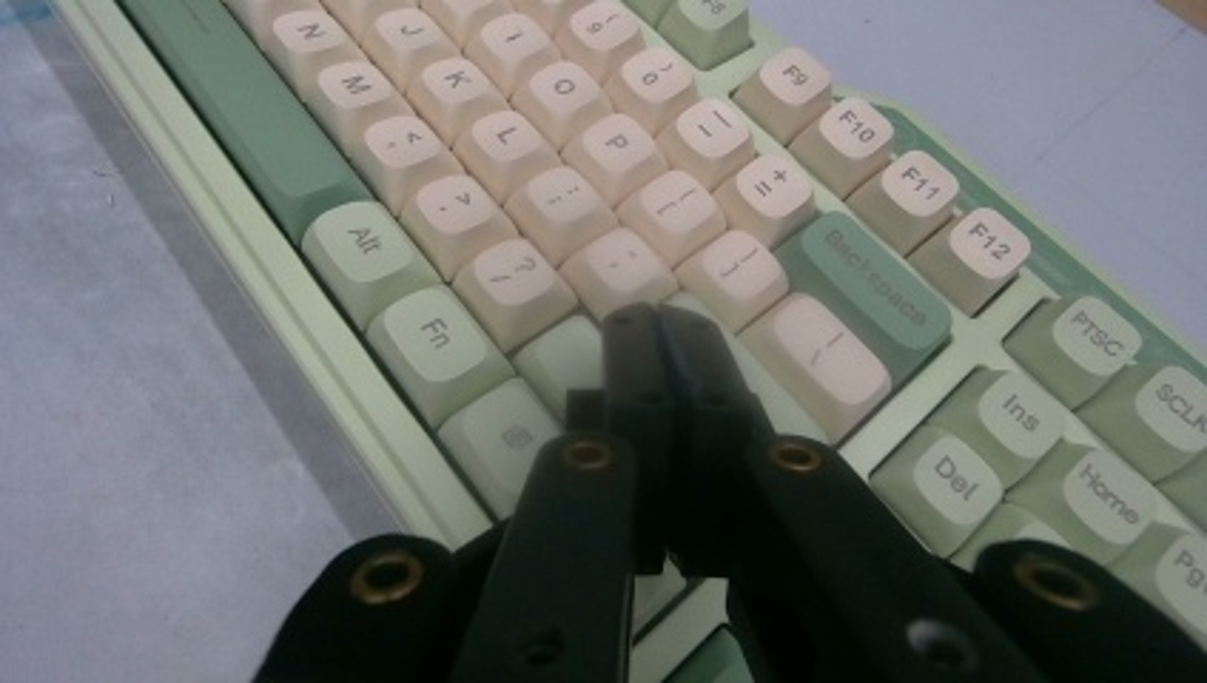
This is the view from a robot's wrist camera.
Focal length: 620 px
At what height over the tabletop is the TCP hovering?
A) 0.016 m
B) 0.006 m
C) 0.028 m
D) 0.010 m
C) 0.028 m
